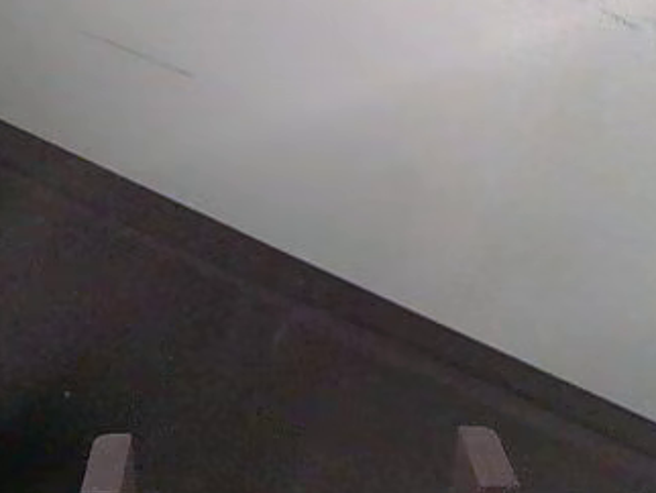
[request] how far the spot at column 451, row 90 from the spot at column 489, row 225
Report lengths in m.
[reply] I get 0.128 meters.
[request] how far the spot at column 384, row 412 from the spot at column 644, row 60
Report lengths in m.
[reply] I get 0.416 meters.
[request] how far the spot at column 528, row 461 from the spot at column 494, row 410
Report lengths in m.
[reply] I get 0.027 meters.
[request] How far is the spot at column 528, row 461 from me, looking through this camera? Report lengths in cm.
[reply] Roughly 37.4 centimeters.
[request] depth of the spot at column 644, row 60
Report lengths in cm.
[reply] Looks like 63.7 centimeters.
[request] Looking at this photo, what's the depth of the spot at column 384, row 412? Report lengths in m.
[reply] Estimated at 0.358 meters.
